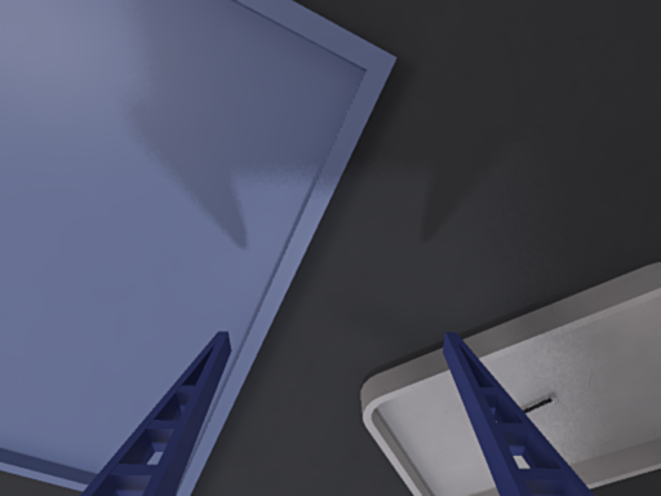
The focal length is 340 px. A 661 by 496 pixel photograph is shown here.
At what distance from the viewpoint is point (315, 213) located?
141mm

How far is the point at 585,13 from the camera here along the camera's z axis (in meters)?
0.122

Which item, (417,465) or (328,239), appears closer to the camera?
(328,239)

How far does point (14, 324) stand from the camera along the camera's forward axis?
17.2cm

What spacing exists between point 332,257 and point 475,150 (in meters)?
0.078

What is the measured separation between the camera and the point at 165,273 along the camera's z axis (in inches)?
6.32

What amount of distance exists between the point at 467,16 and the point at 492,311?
0.431 ft

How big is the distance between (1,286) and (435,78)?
0.721 feet

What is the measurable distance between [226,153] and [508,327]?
0.159 meters

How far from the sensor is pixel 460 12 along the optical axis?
12.2cm

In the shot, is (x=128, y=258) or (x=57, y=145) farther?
(x=128, y=258)

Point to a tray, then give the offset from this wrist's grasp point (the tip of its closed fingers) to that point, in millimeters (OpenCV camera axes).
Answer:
(155,204), offset (-79, -52, 29)

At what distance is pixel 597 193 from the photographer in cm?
14.8

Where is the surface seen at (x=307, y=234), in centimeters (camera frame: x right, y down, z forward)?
(-1.0, -0.6, 14.5)

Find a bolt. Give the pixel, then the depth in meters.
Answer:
[542,403], 0.189 meters

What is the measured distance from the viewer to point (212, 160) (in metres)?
0.140

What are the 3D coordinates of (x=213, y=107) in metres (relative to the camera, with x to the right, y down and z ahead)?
(-0.046, -0.055, 0.132)

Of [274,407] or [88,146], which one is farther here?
[274,407]

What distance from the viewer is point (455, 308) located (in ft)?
0.563
